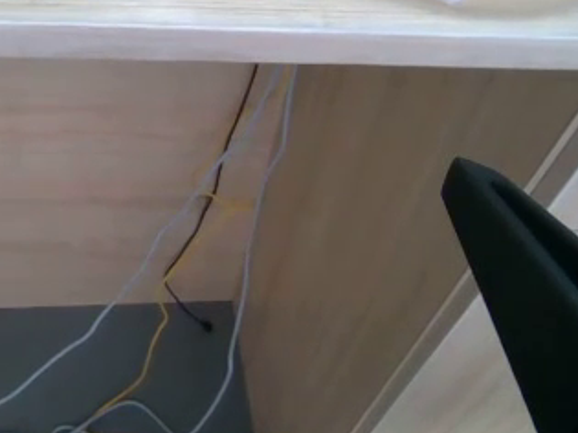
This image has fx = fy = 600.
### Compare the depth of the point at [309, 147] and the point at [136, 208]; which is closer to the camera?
the point at [309, 147]

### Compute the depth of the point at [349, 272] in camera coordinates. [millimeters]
746 millimeters

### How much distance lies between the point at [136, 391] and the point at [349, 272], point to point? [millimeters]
628 millimeters

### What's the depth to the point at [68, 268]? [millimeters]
1165 millimeters

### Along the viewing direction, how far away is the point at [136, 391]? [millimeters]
1171 millimeters

